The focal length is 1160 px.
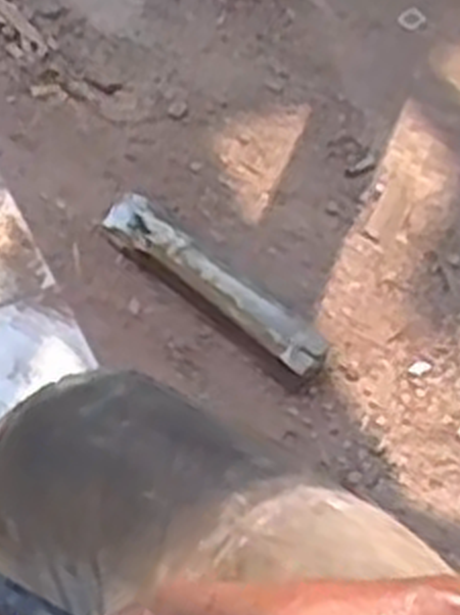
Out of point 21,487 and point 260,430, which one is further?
point 260,430

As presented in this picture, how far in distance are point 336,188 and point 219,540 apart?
1.916 feet

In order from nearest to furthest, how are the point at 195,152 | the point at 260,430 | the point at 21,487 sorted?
the point at 21,487 → the point at 260,430 → the point at 195,152

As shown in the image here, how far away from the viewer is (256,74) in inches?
43.55

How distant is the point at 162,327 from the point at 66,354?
0.265 ft

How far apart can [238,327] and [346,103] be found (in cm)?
28.6

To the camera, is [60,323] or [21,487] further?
[60,323]

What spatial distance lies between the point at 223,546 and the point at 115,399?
0.11 meters

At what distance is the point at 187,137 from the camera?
1.06 m

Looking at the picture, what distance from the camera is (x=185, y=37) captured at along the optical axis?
1121mm

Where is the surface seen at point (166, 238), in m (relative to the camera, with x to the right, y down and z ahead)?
(-0.052, -0.056, 0.948)

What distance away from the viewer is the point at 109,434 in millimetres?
555

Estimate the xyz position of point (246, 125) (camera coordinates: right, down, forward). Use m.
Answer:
(0.014, -0.164, 1.071)

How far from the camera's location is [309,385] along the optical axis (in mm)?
920

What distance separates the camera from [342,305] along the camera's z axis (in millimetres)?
977

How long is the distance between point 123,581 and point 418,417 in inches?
17.94

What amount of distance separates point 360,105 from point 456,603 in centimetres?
78.3

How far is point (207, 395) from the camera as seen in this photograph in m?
0.91

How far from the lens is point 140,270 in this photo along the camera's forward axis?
958mm

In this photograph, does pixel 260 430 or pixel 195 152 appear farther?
pixel 195 152

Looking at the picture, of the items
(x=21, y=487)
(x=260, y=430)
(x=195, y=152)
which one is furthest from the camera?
(x=195, y=152)

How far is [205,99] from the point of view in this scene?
1083mm

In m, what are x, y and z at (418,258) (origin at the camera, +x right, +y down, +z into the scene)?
(0.161, -0.041, 1.009)
